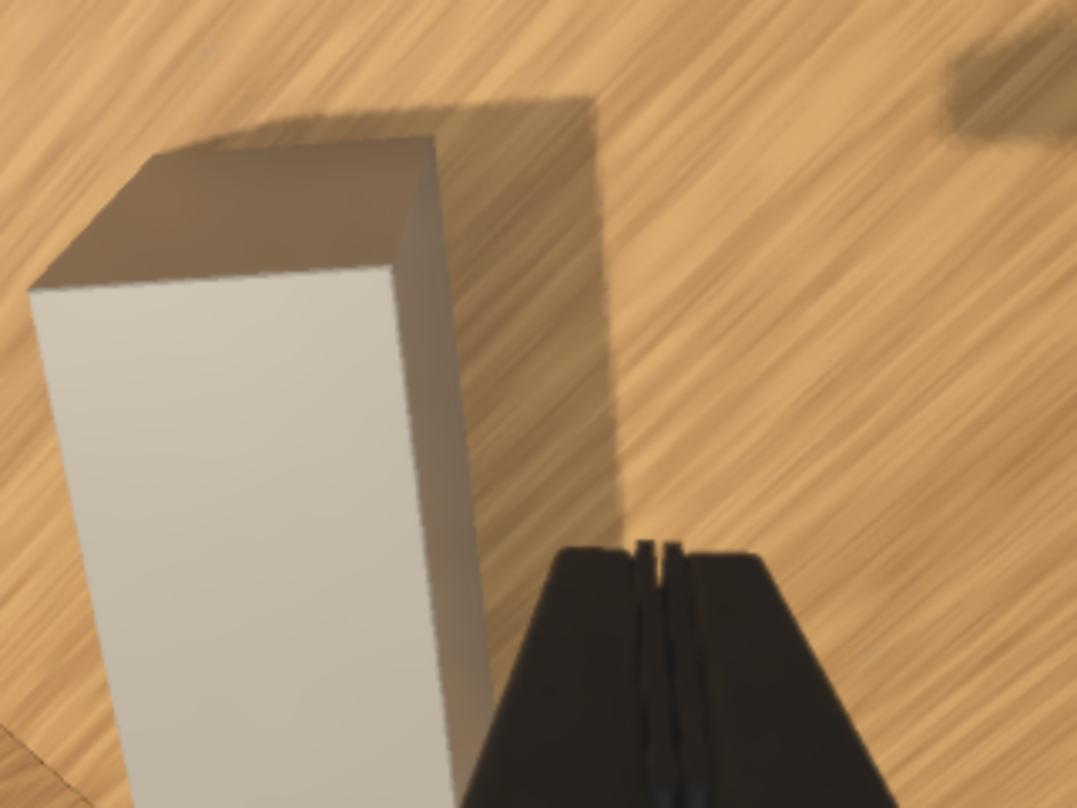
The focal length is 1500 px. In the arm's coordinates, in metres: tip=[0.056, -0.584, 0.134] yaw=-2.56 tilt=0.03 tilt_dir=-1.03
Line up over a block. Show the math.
Block: at (276, 487)
Spot straight below the gripper: (615, 179)
Gap right in the image ≈ -0.047 m
Gap up in the image ≈ -0.026 m
Image right, in the arm's axes = (cos(yaw), sin(yaw)) = (cos(-2.56), sin(-2.56)) = (-0.836, -0.549)
Image up, in the arm's axes = (-sin(yaw), cos(yaw)) = (0.549, -0.836)
Move = gap right × image right + gap up × image up = -0.047 × (-0.836, -0.549) + (-0.026) × (0.549, -0.836) = (0.025, 0.048) m
Goal = tip + move = (0.056, -0.584) + (0.025, 0.048) = (0.081, -0.536) m
Length of the move = √(0.025² + 0.048²) = 0.054 m
Lined up to begin with (within 0.02 m)? 0.054 ≥ 0.02, so no
